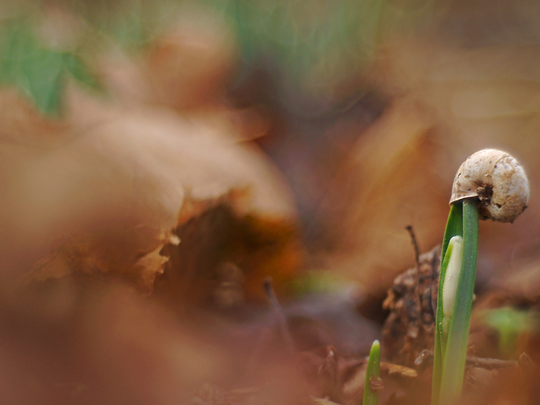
(1) Am I right that the white snail shell seen at (x=492, y=184) is wider than 2.9 cm?
Solution: no
(2) What depth does the camera see the green leaf blade seen at (x=368, y=388) at?
Solution: 12.2 cm
(3) Judging from the image, how far is the green plant stem seen at (x=439, y=339) from the green leaf blade seen at (x=368, y=388)?
Solution: 1.8 cm
